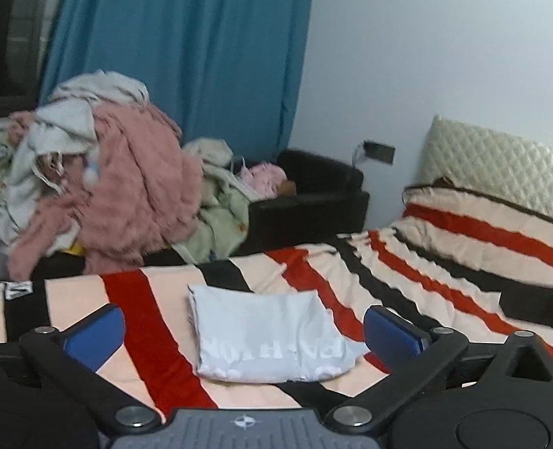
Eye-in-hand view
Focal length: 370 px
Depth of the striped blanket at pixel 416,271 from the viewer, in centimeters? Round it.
108 centimeters
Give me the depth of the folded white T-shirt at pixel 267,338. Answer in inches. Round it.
25 inches
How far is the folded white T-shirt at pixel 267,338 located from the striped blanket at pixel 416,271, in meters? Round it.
0.63 meters
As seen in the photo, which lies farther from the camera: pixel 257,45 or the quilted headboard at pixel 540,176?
pixel 257,45
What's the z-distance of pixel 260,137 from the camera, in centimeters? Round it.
217 centimeters
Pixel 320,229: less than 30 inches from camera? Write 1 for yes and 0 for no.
0
